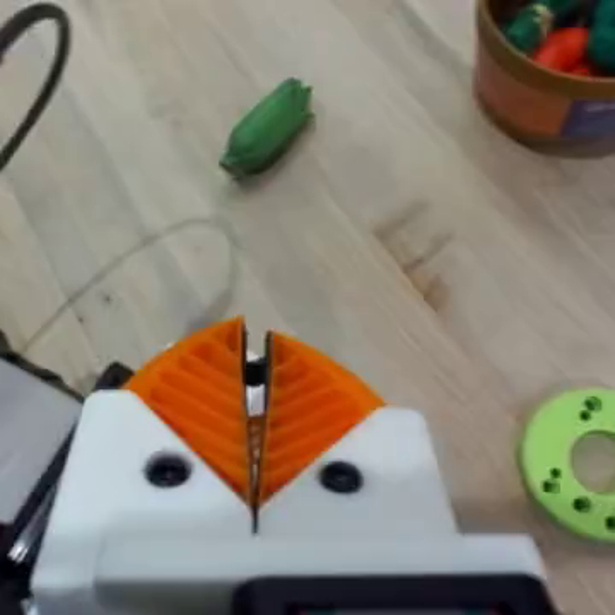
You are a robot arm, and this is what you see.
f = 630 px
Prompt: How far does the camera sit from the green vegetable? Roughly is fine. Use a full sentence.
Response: The green vegetable has a depth from the camera of 48 cm.

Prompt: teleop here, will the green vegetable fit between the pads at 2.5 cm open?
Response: no

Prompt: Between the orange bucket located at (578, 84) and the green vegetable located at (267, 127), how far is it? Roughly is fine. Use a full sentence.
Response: As the crow flies, the green vegetable to the orange bucket is 21 cm.

